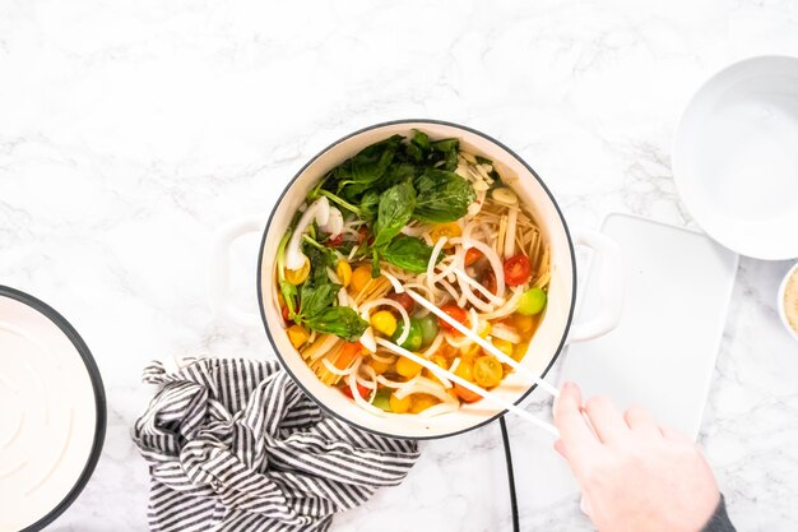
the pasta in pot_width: 239 mm
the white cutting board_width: 172 mm
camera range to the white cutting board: 1067 mm
